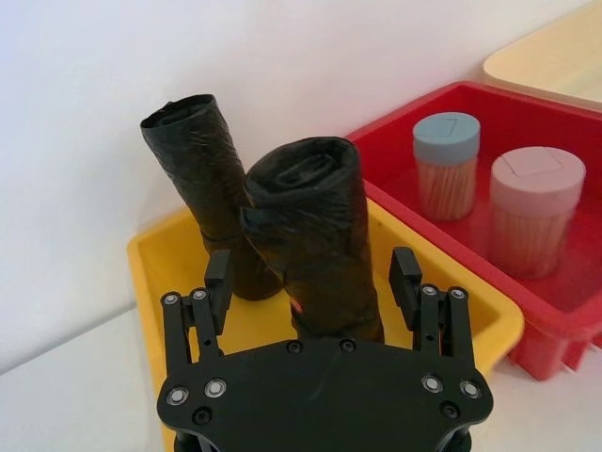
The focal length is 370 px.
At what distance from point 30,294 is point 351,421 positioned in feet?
1.113

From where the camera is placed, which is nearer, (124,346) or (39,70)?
(39,70)

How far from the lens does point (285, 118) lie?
343mm

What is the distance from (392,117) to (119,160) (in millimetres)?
264

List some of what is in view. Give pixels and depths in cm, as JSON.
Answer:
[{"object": "slimmer black roll", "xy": [192, 165], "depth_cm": 23.1}]

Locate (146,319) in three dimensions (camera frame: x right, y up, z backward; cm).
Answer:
(-10.4, -6.2, -24.8)

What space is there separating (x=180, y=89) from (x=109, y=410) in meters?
0.255

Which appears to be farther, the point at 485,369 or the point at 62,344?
the point at 62,344

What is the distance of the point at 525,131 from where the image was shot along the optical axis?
0.339 metres

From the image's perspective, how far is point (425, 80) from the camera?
39.7cm

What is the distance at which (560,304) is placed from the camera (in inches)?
10.01

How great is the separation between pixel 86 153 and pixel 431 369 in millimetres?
290

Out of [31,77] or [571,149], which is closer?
[31,77]

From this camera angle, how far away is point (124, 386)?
0.296 meters

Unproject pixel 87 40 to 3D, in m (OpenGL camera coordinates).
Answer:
(-0.146, 0.127, -0.251)

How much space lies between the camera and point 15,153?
0.874 feet

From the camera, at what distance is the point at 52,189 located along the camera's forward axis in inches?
11.41

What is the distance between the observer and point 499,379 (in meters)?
0.231
